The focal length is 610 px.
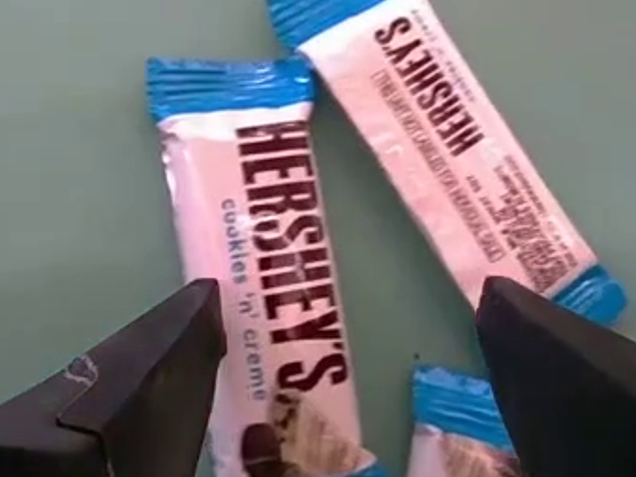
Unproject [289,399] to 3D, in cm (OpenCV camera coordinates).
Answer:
(-0.5, 3.0, 11.7)

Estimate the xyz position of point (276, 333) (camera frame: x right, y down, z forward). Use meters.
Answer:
(-0.008, 0.018, 0.118)

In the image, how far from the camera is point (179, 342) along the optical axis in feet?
0.260

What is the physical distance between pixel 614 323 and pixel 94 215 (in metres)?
0.117

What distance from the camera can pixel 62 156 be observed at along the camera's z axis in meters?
0.123

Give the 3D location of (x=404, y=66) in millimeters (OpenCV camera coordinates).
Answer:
(18, -36, 128)

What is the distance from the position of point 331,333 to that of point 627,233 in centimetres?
7.6

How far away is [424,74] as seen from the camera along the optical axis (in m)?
0.128

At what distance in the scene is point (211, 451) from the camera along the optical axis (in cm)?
12.0

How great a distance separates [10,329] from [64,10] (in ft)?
0.217

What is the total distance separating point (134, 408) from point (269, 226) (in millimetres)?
59

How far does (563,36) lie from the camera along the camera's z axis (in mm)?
143

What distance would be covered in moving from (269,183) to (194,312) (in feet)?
0.125

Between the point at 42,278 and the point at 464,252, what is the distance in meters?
0.086

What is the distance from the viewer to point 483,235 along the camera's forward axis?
5.05 inches

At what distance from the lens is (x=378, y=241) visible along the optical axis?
13.3 cm

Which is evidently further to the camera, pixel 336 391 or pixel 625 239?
pixel 625 239

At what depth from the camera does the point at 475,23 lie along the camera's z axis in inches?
5.49

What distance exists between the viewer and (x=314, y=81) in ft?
0.429
